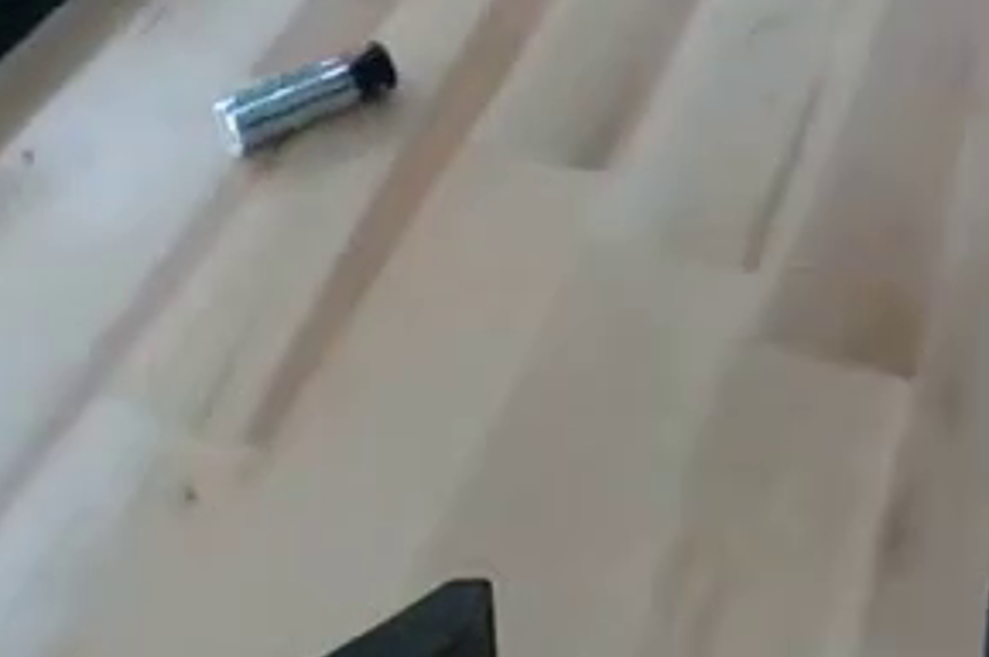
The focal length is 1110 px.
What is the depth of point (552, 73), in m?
0.330
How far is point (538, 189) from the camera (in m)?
0.300
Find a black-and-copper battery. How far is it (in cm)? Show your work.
Position in the image: (319, 90)
Opposite edges: (225, 130), (392, 59)
Apparent span = sqrt((392 - 225)^2 + (130 - 59)^2) = 181 px
Actual span: about 5.0 cm
Depth = focal length * actual span / apparent span = 1110 * 5.0 / 181 = 30.7 cm
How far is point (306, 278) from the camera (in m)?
0.277
